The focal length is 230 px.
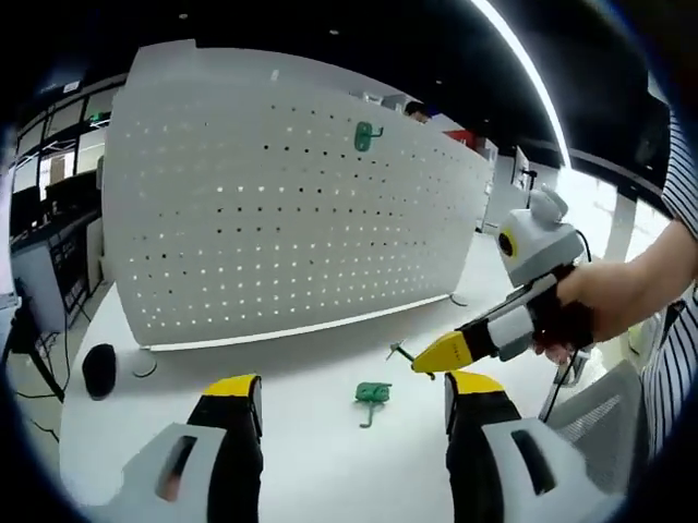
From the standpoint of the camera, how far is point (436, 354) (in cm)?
15.3

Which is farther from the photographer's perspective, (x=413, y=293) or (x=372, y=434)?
(x=413, y=293)

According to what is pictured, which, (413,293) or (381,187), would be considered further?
(413,293)

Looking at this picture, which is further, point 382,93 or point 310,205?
point 382,93

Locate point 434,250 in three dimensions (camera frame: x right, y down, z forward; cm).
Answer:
(17.6, -3.9, 46.5)

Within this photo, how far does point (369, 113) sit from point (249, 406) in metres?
0.344

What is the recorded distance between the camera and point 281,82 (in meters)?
0.201

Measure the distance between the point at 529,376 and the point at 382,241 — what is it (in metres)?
0.391

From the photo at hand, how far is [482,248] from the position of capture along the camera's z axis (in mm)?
1219

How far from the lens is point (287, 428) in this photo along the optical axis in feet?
0.689

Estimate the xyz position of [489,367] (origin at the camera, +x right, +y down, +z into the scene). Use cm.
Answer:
(25.0, 18.0, 33.7)

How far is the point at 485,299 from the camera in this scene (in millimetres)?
599

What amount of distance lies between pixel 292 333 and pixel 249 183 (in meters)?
0.247

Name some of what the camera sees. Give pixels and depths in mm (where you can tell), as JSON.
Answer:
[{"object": "long light strip", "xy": [529, 67]}, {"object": "white table", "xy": [307, 369], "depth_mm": 304}]

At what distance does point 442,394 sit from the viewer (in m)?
0.283

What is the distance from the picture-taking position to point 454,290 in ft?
1.935

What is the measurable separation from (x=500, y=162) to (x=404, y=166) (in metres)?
5.459

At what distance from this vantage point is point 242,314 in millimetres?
308
